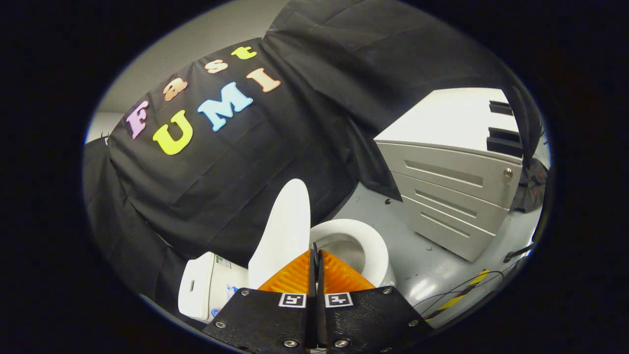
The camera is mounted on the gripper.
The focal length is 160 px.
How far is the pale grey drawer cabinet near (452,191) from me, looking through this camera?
28.7 centimeters
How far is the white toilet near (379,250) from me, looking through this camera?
31.0 centimeters
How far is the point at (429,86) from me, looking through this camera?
51.1 centimeters
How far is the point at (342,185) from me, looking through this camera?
126.2 centimeters
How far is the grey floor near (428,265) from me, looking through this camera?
47.3 centimeters
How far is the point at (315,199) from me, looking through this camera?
116.2 centimeters
